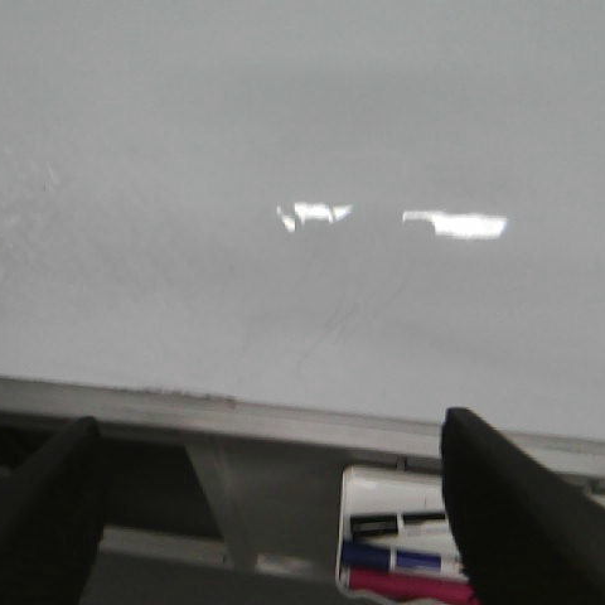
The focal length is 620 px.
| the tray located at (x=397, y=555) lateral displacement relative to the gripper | Right by 86 millimeters. |
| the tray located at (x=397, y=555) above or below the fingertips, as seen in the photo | Below. |
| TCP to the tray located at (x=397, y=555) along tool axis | 220 millimeters. |
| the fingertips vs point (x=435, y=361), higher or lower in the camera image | Lower. |
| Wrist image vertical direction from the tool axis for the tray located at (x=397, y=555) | Down. |
